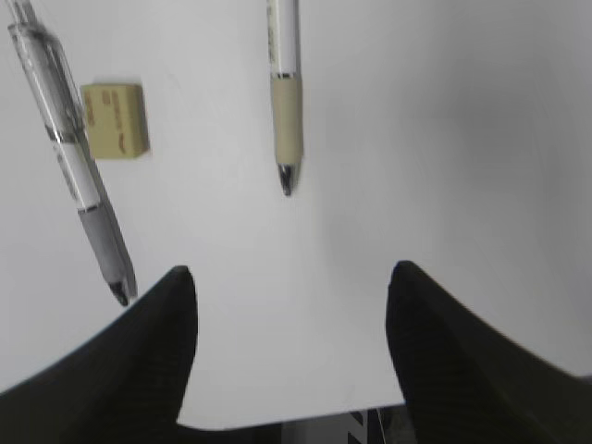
- If you stood in front of the camera, facing it, which way, right or left, would you turn your head to look straight at the eraser?
- Right
- To keep clear of the eraser, which way should the gripper head, left or right, from the camera's view?
- Right
